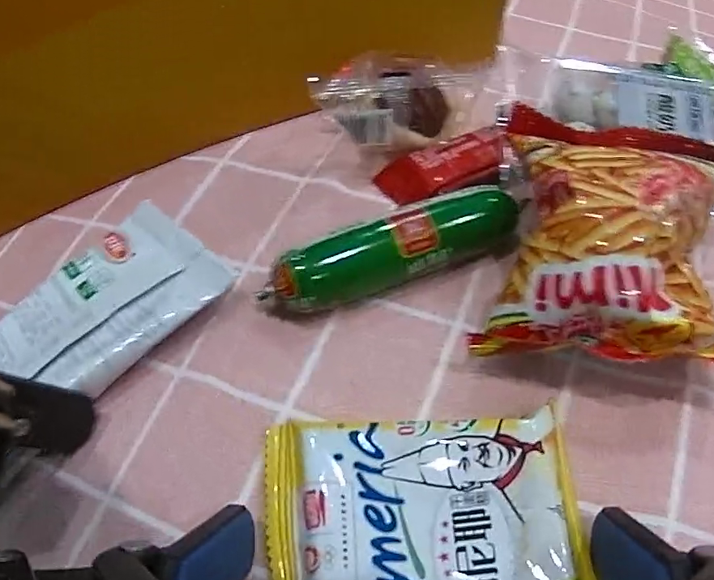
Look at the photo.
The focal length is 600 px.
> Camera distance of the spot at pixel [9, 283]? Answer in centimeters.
~22.2cm
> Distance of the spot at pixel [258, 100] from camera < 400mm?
Yes
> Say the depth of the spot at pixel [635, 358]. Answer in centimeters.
~15.5cm
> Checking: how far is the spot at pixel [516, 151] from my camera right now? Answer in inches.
~7.7in
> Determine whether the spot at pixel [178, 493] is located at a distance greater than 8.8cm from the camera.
Yes
